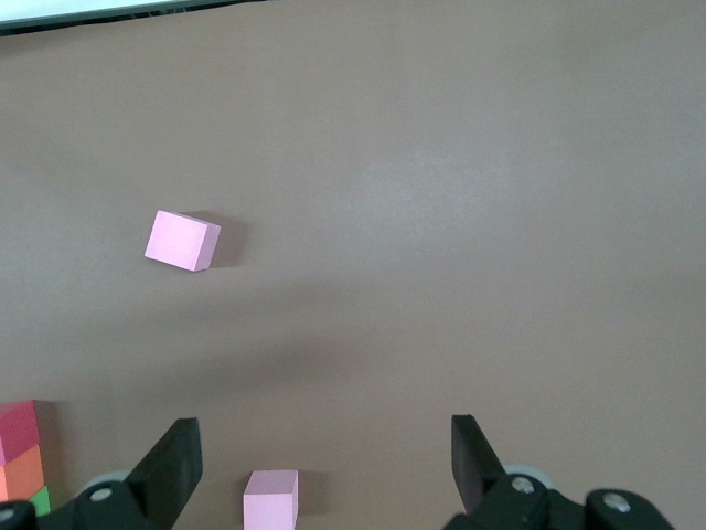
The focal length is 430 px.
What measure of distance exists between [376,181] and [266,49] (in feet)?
0.744

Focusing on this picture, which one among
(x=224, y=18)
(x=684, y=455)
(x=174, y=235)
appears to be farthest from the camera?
(x=684, y=455)

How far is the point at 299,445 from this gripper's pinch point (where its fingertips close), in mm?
472

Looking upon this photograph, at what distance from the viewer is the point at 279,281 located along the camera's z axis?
578mm

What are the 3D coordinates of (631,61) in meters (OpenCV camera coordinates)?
(0.368, -0.274, 0.564)

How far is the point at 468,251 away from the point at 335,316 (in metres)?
0.200

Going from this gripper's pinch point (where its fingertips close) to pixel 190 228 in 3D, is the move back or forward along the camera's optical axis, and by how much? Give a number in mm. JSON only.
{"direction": "forward", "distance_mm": 348}

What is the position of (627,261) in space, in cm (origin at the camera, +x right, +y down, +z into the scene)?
(37.3, -0.8, 58.1)

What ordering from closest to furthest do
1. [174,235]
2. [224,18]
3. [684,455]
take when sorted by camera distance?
[174,235] → [224,18] → [684,455]

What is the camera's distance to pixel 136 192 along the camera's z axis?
56.8 centimetres

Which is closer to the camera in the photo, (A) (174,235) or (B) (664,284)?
(A) (174,235)

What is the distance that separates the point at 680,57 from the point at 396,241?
44.8 cm

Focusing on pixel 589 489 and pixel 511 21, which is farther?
pixel 589 489

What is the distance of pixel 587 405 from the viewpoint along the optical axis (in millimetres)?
593

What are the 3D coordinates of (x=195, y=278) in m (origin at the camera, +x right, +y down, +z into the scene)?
(-0.216, 0.016, 0.576)

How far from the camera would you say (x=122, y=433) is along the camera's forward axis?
0.587 m

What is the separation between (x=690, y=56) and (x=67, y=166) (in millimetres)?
841

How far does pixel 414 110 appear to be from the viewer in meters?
0.567

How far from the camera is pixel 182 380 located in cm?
58.4

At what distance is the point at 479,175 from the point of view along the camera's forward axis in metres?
0.572

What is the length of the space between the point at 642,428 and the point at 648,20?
556 mm

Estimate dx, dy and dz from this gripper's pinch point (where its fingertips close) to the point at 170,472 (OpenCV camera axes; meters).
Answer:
(-0.043, 0.000, -0.040)

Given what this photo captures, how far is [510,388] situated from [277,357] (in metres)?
0.325

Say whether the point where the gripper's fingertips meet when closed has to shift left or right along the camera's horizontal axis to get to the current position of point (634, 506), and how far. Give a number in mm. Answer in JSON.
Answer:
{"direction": "right", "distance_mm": 72}

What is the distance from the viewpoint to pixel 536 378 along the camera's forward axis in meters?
0.590

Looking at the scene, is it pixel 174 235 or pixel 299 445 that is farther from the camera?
pixel 299 445

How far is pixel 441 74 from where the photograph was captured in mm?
564
